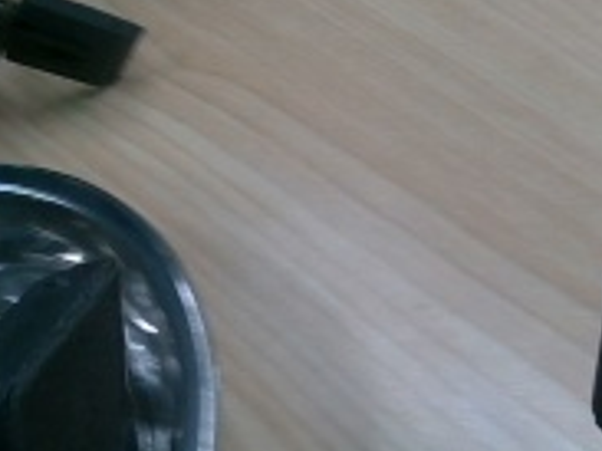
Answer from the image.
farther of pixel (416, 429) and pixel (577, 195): pixel (577, 195)
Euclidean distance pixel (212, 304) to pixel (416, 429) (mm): 64
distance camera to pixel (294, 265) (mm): 197
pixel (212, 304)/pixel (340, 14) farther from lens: pixel (340, 14)
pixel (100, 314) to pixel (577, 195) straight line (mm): 146
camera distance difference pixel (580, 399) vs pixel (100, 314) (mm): 75
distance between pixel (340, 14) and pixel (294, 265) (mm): 101
